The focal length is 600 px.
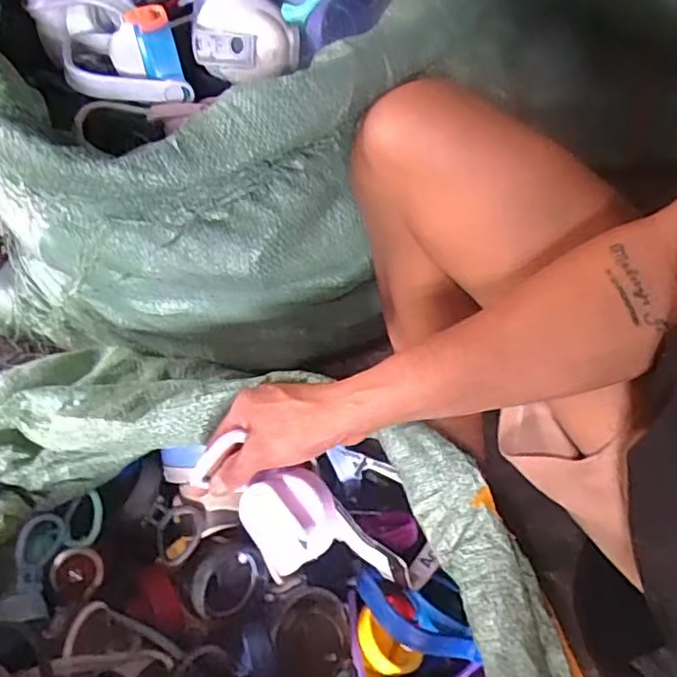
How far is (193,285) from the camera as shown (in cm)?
54.0

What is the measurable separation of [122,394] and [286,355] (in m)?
0.20

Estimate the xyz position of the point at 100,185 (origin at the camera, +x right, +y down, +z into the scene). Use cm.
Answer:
(-16.1, -10.4, 40.2)

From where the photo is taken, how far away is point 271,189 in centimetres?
46.5

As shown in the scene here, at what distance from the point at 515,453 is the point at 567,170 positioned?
266mm

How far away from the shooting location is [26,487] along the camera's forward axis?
1.642 ft

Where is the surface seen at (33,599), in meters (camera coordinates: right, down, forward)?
(-0.249, 0.212, 0.501)

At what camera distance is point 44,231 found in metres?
0.52

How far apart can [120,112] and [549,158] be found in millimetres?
366

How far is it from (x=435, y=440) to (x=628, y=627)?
13.83 inches

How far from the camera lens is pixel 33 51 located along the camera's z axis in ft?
1.91

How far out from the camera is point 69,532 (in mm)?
540

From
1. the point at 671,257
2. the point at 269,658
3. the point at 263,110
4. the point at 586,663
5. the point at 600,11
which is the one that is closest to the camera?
the point at 671,257

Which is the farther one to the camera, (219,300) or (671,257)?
(219,300)

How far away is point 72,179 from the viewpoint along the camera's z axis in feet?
1.30

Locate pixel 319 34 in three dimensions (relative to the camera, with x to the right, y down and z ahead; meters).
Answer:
(-0.018, -0.284, 0.547)

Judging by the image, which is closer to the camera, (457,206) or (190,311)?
(457,206)

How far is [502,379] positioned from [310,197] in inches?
8.36

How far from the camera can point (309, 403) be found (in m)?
0.43

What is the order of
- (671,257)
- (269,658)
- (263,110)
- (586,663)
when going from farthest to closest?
(586,663) > (269,658) > (263,110) > (671,257)

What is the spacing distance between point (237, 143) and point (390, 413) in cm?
21.9

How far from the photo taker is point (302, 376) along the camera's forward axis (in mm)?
493

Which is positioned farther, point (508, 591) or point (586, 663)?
point (586, 663)
